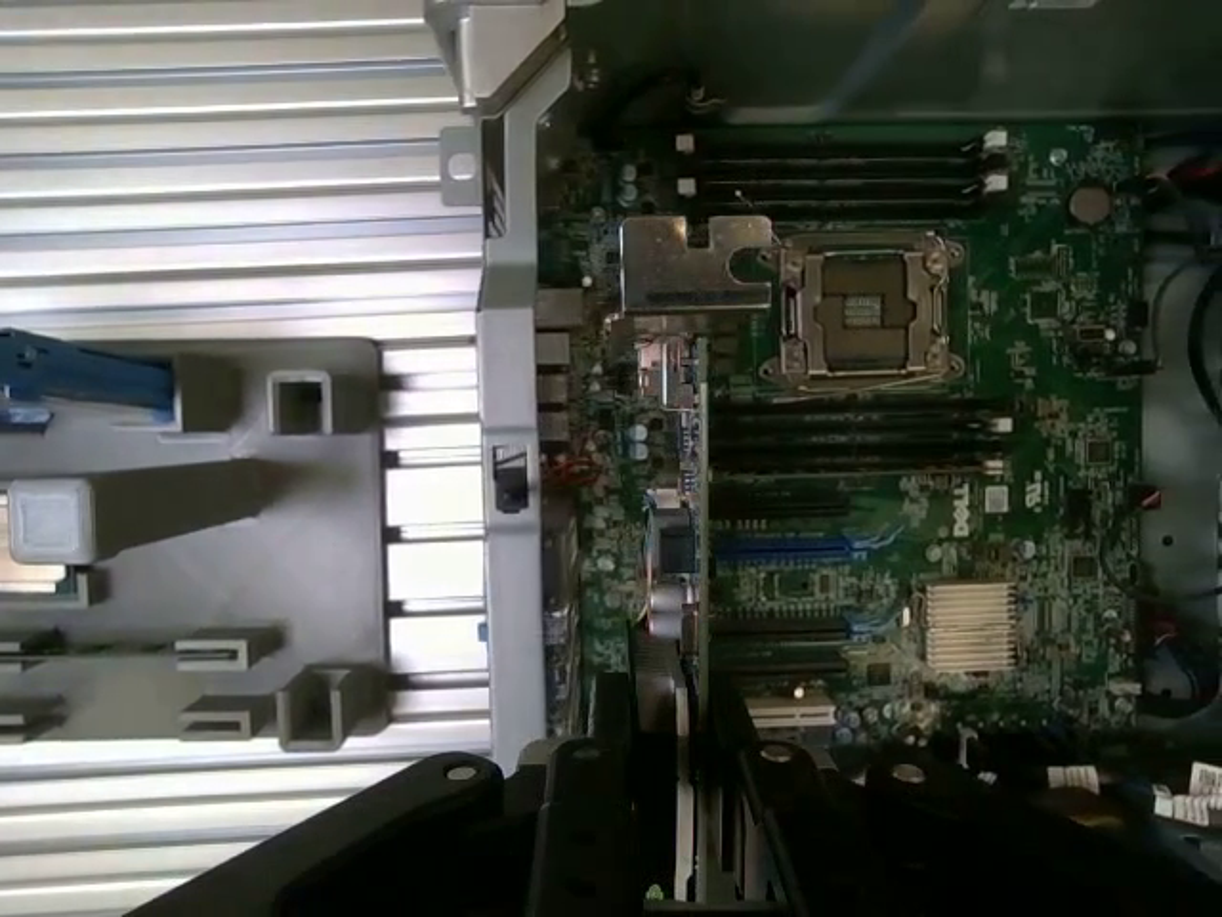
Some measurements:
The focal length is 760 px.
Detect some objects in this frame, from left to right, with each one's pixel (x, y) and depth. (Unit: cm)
1. blue plastic part: [35, 369]; 26.1 cm
2. blue plastic part: [741, 551]; 37.4 cm
3. blue plastic part: [860, 629]; 37.9 cm
4. silver heatsink: [970, 625]; 37.3 cm

